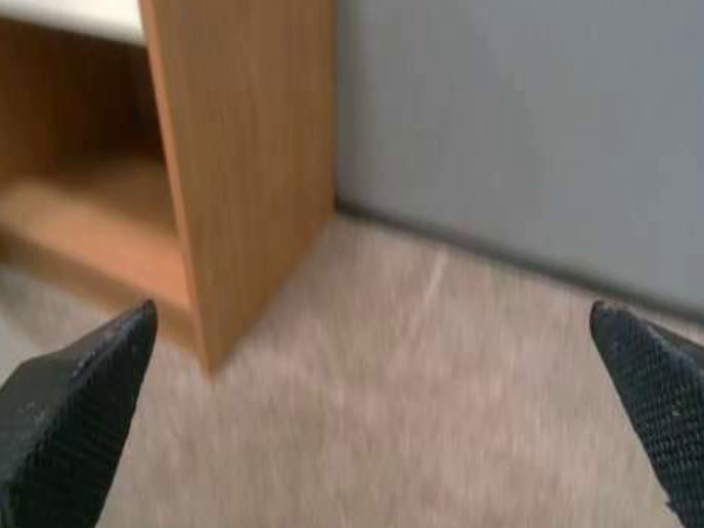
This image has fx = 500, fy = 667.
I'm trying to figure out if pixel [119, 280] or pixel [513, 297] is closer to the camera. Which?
Pixel [119, 280].
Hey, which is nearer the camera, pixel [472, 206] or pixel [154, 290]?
Pixel [154, 290].
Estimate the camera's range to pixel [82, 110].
31.6 inches.
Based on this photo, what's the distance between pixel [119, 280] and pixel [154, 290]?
2.0 inches.
